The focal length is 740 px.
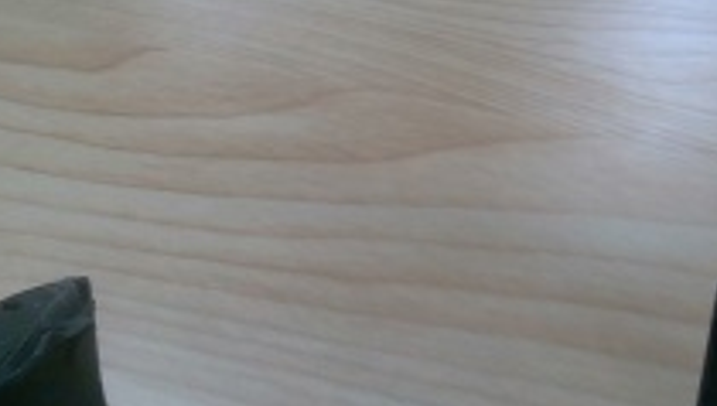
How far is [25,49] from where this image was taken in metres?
0.197

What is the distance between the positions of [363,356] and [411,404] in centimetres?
1.3

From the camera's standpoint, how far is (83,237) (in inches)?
6.01

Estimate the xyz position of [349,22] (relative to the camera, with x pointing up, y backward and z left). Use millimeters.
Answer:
(46, -196, 2)

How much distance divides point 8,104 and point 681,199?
15.6 cm

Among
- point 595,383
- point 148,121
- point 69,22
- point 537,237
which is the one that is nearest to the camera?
point 595,383

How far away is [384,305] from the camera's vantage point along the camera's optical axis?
138mm

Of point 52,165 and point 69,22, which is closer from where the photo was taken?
point 52,165

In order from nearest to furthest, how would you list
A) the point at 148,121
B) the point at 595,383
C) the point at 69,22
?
1. the point at 595,383
2. the point at 148,121
3. the point at 69,22

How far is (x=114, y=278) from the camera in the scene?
14.5cm

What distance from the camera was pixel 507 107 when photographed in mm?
172

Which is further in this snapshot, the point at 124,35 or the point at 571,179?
the point at 124,35

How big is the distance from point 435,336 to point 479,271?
0.056ft

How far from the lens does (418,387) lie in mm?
126

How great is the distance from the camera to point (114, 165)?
166 millimetres

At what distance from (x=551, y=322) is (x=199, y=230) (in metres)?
0.072

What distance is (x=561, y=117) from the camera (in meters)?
0.168

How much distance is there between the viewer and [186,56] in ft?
0.626

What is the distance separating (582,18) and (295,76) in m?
0.073

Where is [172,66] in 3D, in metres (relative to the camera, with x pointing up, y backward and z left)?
(0.034, -0.188, 0.047)

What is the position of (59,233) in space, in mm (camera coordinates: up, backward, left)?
(-7, -154, 63)

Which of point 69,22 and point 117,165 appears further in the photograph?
point 69,22
